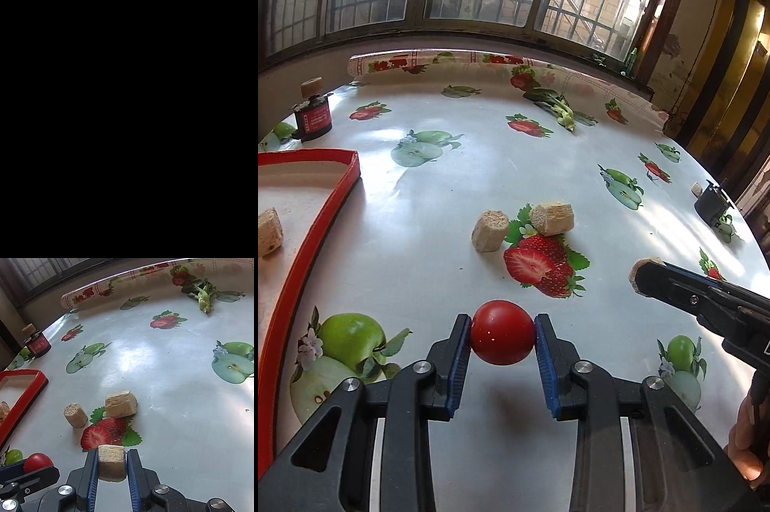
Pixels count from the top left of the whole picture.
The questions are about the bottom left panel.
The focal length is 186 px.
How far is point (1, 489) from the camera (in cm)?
11.4
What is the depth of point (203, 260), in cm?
35.0
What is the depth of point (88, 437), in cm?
22.0
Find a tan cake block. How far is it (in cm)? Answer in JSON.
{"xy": [112, 461], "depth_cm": 11.5}
